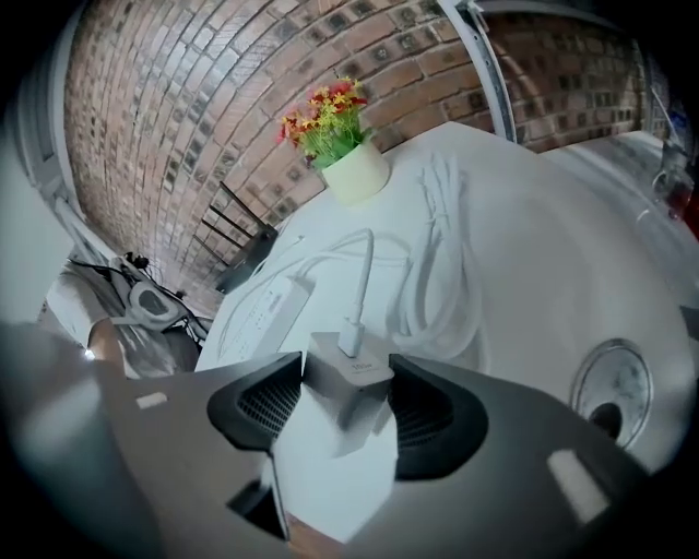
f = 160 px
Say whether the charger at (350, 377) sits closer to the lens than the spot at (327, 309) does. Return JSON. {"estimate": true}
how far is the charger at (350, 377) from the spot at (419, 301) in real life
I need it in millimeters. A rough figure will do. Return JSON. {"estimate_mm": 72}
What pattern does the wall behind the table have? The wall has a brick pattern in mixed reddish-brown, grey and dark tones.
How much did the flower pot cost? I can't tell what the flower pot cost from the photo.
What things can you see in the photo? I can see a potted bunch of flowers, a white table, white cables, a power strip, a charger held in a gripper, a black device with antennas, and a brick wall.
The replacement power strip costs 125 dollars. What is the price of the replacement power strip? The replacement power strip costs 125 dollars.
